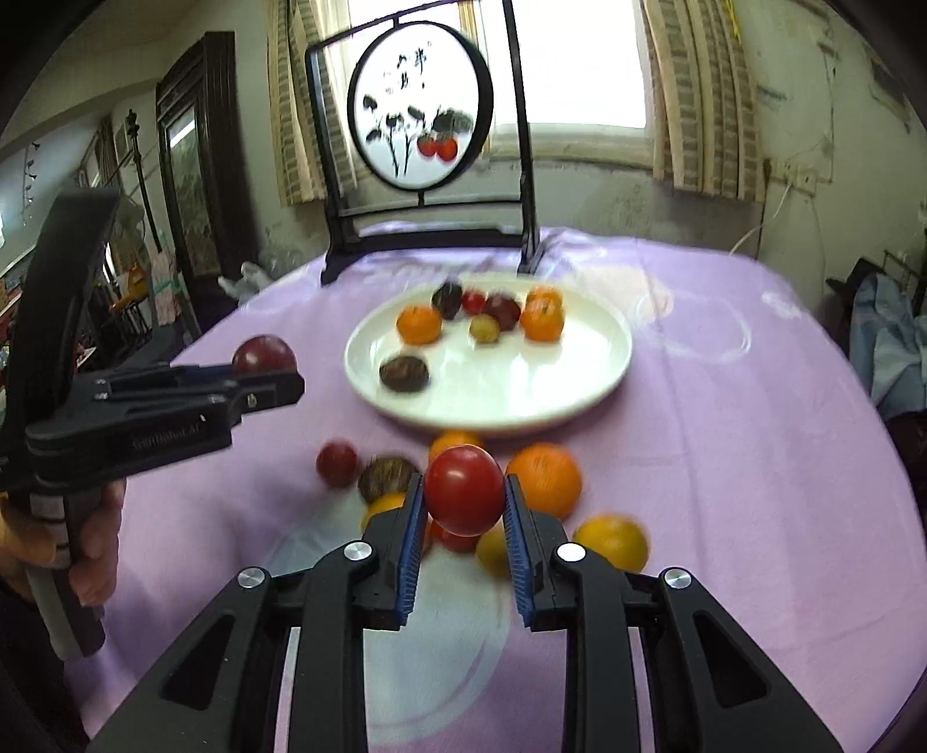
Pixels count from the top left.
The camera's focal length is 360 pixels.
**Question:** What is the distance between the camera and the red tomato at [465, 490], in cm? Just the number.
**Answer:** 10.3

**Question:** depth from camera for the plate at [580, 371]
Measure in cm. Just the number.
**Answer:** 29.6

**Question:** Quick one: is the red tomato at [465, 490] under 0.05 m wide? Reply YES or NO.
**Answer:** YES.

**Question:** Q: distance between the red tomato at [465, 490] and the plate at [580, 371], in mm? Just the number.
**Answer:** 222

